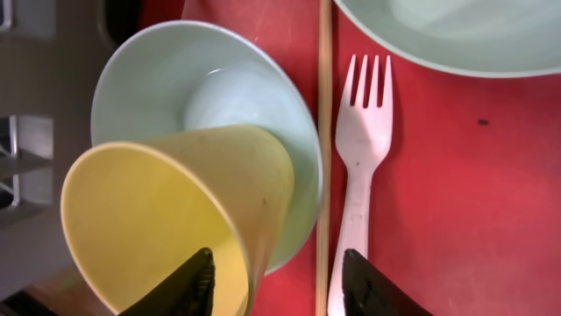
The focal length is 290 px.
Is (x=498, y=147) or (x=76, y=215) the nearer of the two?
(x=76, y=215)

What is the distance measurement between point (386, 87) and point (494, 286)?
11.6 cm

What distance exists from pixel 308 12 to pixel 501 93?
0.304 feet

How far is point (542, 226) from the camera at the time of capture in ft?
0.423

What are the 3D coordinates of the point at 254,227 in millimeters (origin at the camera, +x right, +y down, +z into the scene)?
(-7, 21, 83)

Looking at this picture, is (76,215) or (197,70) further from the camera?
(197,70)

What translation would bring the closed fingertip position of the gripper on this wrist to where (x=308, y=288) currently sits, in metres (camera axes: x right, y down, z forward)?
(0.020, 0.049, 0.087)

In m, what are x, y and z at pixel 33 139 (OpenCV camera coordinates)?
(-0.121, -0.009, 0.140)

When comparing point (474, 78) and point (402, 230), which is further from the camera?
point (402, 230)

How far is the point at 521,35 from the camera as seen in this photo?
10.7cm

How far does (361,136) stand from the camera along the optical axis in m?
0.137

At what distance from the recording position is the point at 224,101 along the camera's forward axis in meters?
0.160

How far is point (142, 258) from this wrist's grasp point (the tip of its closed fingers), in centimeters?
5.4

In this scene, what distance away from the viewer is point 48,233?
16.9cm

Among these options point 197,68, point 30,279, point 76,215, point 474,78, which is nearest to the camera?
point 76,215

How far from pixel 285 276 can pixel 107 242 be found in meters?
0.116

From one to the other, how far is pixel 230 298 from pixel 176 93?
0.363 ft

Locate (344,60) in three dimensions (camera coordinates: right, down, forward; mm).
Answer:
(32, -47, 136)

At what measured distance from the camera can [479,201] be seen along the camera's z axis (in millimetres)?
135

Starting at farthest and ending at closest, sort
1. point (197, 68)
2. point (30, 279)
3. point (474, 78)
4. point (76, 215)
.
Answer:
point (30, 279) > point (197, 68) > point (474, 78) > point (76, 215)

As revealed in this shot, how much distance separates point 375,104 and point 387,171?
0.036 metres

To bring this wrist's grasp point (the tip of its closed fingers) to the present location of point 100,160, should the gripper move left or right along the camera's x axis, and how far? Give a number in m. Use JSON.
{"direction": "left", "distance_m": 0.055}

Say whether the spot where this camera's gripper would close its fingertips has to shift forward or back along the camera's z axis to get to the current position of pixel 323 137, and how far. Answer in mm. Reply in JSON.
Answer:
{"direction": "forward", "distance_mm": 51}

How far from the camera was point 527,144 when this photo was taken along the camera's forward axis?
0.122 m

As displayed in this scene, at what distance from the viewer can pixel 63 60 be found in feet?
0.442

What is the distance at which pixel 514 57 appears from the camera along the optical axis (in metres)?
0.104

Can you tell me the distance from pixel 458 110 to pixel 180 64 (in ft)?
0.426
